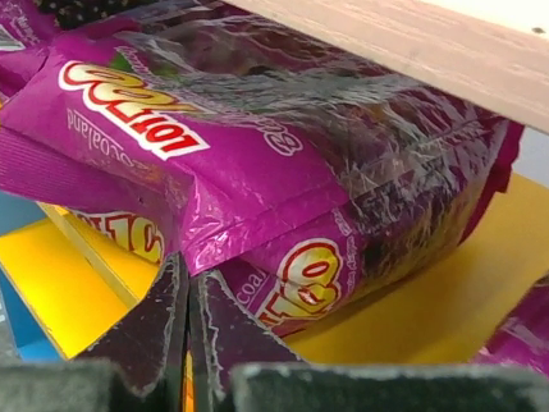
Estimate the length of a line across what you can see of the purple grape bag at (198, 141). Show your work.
Physical size ≈ 16.2 cm
Endpoints: (39, 72), (448, 250)
Size in the image = √((448 - 39)² + (250 - 72)²) = 446 px
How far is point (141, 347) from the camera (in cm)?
8.4
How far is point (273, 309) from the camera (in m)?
0.155
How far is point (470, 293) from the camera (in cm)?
22.1
